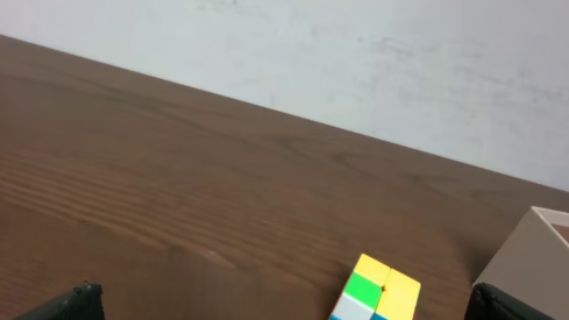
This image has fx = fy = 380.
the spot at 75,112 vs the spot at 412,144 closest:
The spot at 75,112.
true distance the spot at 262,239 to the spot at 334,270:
7.3 centimeters.
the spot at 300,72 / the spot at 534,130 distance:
37.4 centimeters.
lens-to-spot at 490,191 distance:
56.7 centimeters.
